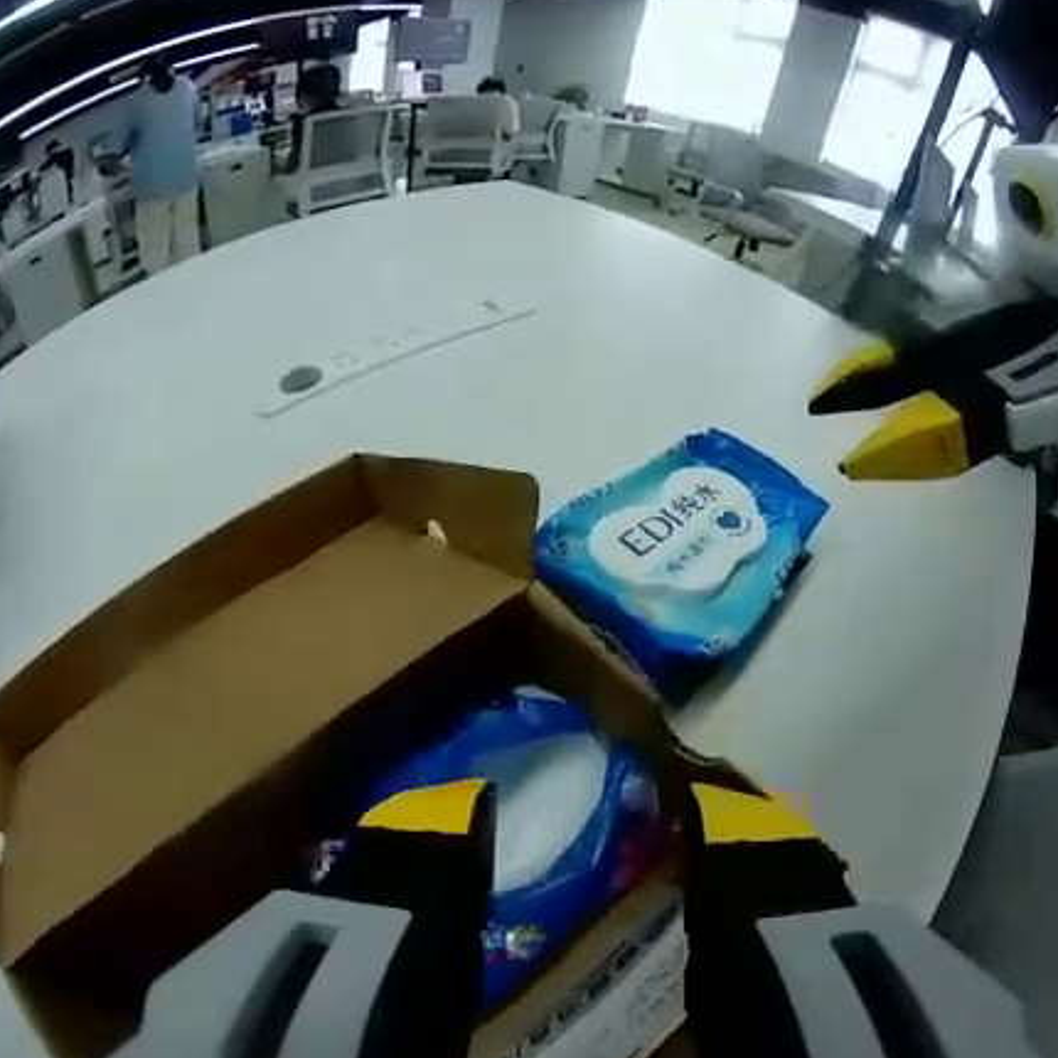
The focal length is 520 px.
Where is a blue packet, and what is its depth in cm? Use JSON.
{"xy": [677, 557], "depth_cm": 26.5}
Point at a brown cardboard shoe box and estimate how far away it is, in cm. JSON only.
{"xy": [306, 638], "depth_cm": 18.7}
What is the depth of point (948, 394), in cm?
14.8
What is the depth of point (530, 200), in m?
0.83
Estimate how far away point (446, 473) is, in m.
0.22
